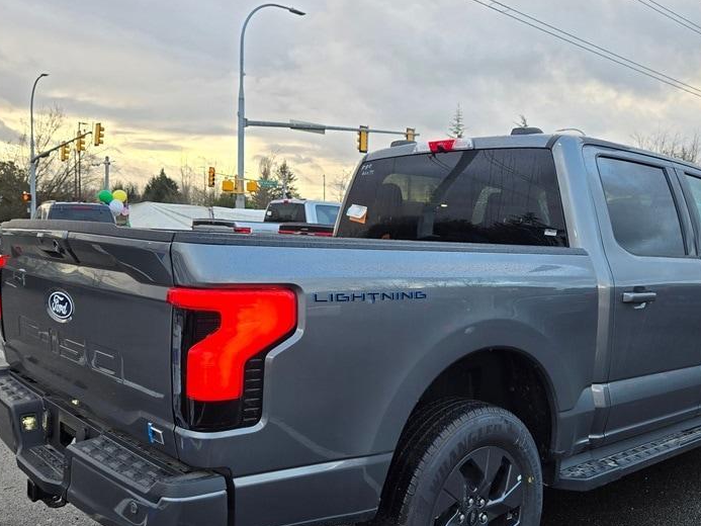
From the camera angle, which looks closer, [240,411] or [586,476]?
[240,411]

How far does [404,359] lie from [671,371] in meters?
1.89

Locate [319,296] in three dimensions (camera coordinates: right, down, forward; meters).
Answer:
(-0.09, 0.10, 2.12)

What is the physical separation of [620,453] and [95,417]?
7.67ft

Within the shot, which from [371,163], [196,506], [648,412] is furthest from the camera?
[371,163]

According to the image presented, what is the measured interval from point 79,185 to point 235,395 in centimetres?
5953

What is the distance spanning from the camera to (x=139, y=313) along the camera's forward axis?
2215 mm

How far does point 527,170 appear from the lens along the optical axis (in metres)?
3.36

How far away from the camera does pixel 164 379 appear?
6.90 ft

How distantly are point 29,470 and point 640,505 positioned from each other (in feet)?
10.1

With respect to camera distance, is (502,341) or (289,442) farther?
(502,341)

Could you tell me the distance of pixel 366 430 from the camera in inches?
88.1

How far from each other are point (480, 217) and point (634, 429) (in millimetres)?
1283

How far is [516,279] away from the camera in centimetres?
273

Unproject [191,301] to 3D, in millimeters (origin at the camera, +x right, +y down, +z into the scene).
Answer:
(-447, 111, 2011)

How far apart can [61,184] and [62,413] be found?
58.2 metres

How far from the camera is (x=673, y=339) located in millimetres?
3467

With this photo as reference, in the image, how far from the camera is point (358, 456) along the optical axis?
223cm

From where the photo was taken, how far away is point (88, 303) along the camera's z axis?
2.50 meters

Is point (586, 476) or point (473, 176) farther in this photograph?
point (473, 176)

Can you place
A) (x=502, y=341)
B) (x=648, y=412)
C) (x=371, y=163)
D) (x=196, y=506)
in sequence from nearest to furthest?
(x=196, y=506) → (x=502, y=341) → (x=648, y=412) → (x=371, y=163)

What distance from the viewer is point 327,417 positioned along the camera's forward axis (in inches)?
84.6

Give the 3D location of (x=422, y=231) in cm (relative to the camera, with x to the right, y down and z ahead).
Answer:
(39, -17, 375)
